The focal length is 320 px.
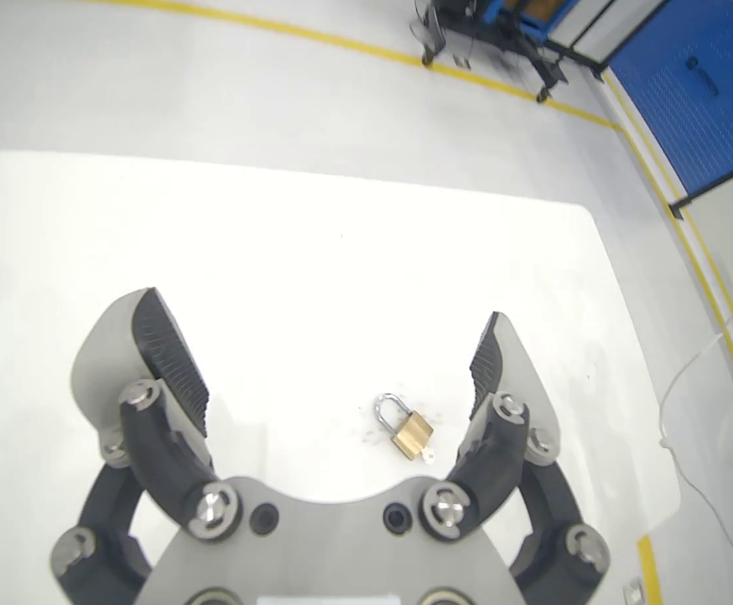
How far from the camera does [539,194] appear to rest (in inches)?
74.35

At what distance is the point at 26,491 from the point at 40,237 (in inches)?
9.47

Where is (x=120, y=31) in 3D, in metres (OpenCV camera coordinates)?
(-1.076, -1.196, 1.192)

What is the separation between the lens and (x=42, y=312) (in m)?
0.264

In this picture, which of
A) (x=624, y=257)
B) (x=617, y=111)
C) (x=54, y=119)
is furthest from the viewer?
(x=617, y=111)

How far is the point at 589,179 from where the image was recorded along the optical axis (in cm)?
217.6

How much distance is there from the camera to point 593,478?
0.470m

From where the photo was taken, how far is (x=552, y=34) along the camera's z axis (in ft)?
8.235

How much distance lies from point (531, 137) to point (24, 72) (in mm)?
2614

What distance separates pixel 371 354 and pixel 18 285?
0.375 meters

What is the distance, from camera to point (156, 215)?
0.334m

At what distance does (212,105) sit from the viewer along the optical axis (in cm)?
125.1

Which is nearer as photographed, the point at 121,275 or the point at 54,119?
the point at 121,275

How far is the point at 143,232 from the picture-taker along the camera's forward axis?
0.323 meters

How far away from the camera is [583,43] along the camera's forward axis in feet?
8.763

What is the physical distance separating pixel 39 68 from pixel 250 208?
151.7cm

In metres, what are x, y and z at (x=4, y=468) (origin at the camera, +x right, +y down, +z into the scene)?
(-0.311, 0.144, 0.222)

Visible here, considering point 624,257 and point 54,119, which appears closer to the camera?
point 54,119

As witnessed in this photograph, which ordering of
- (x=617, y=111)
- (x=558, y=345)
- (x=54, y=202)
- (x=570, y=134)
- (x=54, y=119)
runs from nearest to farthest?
(x=54, y=202)
(x=558, y=345)
(x=54, y=119)
(x=570, y=134)
(x=617, y=111)

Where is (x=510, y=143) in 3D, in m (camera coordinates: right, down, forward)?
(0.869, -0.963, 1.945)

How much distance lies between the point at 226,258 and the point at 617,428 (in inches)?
25.43

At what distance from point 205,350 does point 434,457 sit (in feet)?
0.950

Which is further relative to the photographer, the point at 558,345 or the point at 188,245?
the point at 558,345
